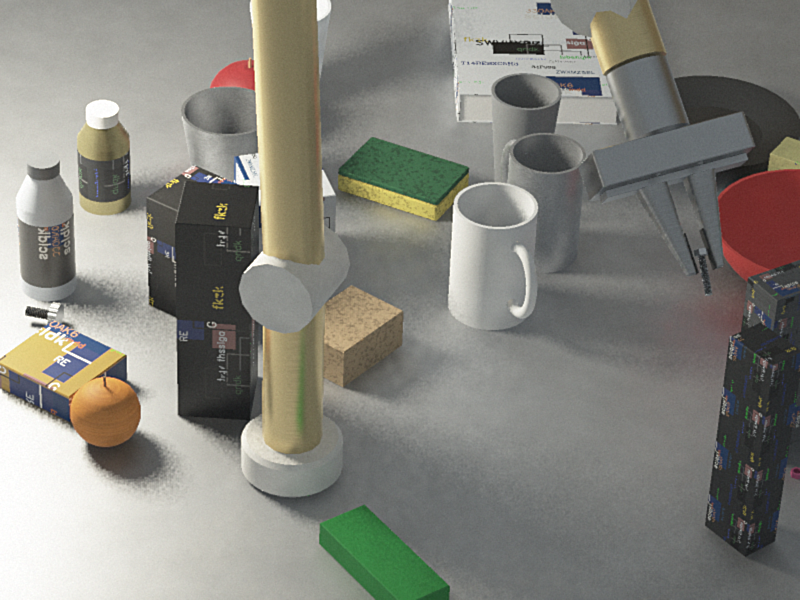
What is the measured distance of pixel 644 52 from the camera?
2042 mm

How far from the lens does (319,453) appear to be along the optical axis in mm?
2285

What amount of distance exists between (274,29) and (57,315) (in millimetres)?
508

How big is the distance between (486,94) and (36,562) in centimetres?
78.9

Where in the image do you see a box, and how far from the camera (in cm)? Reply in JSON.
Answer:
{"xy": [753, 438], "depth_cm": 218.7}

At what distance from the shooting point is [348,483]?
2310mm

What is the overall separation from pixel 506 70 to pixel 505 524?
0.68 m

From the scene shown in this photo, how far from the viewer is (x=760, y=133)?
277.7cm

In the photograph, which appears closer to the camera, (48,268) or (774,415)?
(774,415)

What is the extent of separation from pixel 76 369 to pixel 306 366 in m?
0.25

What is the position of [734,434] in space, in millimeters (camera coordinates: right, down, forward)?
(269, 108, 2205)

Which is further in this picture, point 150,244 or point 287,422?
point 150,244

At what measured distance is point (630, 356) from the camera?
2469 millimetres

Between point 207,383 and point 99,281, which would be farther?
point 99,281

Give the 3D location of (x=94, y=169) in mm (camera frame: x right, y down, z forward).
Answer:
(-289, -123, 2593)

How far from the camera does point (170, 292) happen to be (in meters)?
2.48

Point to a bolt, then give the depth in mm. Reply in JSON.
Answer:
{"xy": [703, 268], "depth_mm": 2036}

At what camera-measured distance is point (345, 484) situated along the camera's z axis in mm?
2309

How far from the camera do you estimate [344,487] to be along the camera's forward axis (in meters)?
2.31
